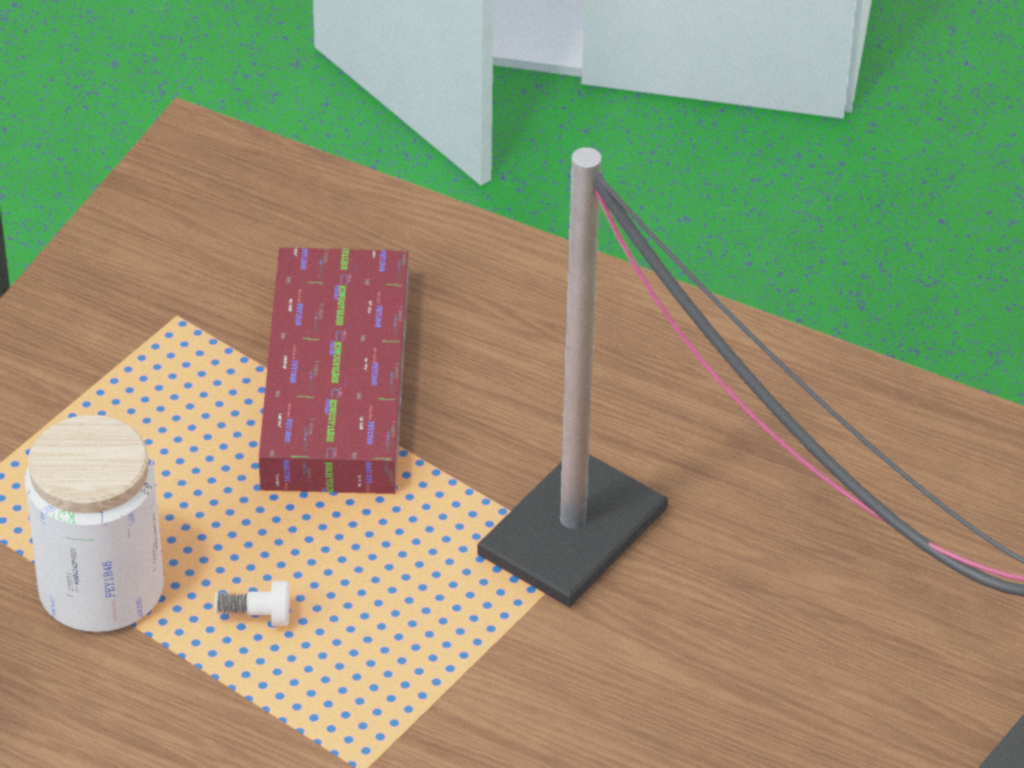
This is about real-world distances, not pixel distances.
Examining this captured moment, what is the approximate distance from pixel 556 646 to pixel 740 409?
0.261 m

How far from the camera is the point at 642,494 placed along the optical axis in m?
2.588

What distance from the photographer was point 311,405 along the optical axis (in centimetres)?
261.4

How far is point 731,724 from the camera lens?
8.091 ft

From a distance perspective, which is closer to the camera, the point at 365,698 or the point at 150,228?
the point at 365,698

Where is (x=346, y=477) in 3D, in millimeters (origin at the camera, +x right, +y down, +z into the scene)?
(-116, 66, 2593)

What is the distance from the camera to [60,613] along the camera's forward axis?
2505mm

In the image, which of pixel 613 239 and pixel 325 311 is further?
pixel 613 239

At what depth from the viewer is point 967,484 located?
103.14 inches

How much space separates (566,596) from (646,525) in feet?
0.297

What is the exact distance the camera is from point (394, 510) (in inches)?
102.15

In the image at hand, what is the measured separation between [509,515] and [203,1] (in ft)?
5.431

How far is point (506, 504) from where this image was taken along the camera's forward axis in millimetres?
2601

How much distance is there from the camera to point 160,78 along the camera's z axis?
4.017 meters

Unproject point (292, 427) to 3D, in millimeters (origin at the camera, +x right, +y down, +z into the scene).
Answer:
(-155, 31, 2599)

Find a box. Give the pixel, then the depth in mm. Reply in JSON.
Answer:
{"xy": [335, 371], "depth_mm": 2638}

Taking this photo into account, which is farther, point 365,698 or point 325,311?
point 325,311

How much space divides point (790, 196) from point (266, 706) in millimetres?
1557
